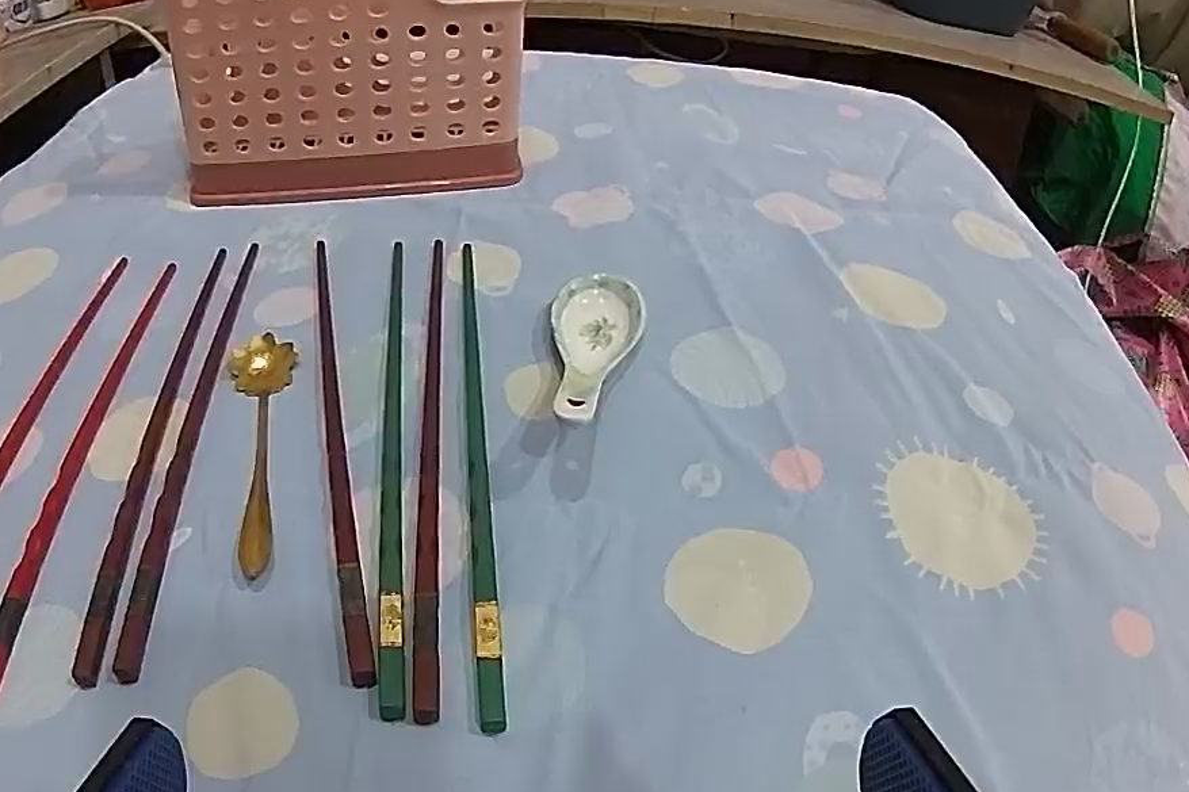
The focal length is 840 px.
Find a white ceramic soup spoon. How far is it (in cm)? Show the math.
Pixel: (589, 335)
Endpoints: (552, 349), (635, 345)
Apparent size = √((635 − 552)² + (349 − 345)²) = 83 px
Real size ≈ 3.4 cm
Depth = focal length × real size ÷ apparent size = 840 × 3.4 ÷ 83 = 34.4 cm
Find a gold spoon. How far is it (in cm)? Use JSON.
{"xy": [260, 450], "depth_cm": 29.5}
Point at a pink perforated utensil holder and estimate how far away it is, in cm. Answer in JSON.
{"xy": [341, 64], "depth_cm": 38.0}
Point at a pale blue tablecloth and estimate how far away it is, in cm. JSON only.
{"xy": [791, 341], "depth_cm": 33.8}
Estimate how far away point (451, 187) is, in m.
0.432
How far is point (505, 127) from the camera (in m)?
0.420
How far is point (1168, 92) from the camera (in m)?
0.765
